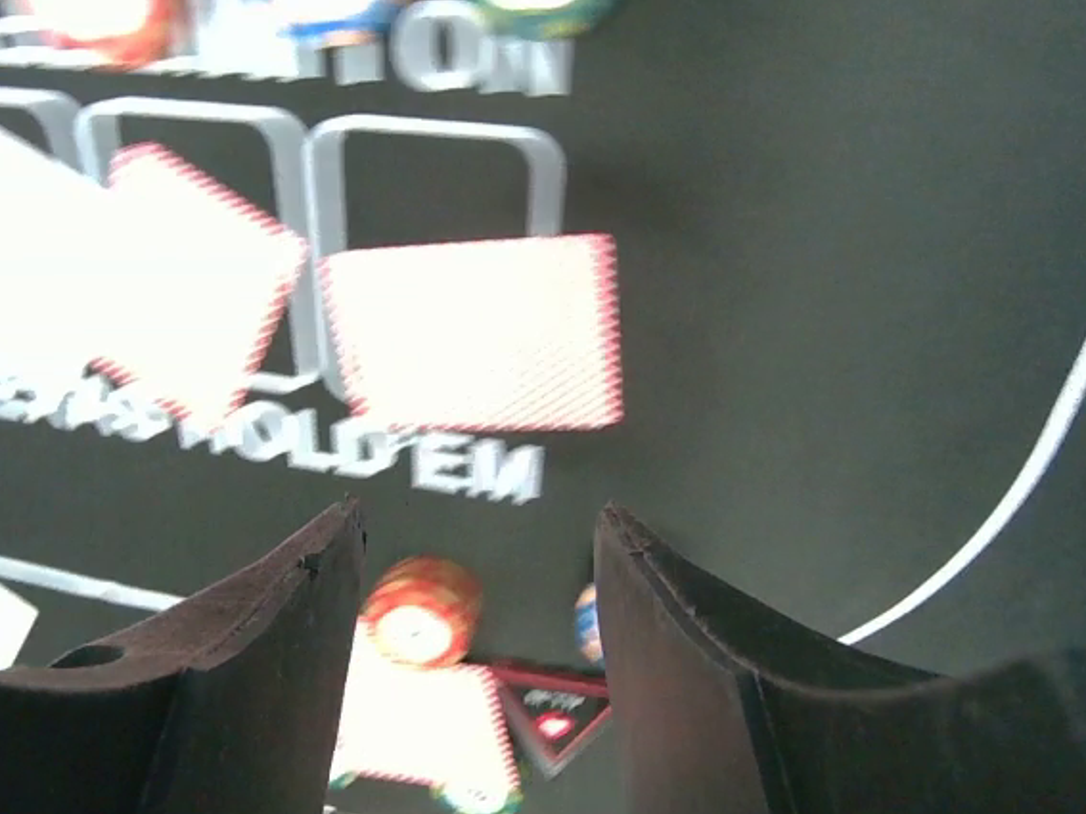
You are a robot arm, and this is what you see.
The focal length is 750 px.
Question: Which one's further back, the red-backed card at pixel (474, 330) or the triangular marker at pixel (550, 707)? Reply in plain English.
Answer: Of the red-backed card at pixel (474, 330) and the triangular marker at pixel (550, 707), the more distant from the viewpoint is the triangular marker.

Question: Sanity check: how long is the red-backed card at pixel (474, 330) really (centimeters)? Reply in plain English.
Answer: Based on the photo, the length of the red-backed card at pixel (474, 330) is estimated at 9.6 centimeters.

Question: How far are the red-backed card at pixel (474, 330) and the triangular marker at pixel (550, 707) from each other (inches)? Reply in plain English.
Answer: The vector from the red-backed card at pixel (474, 330) to the triangular marker at pixel (550, 707) has a length of 6.5 inches.

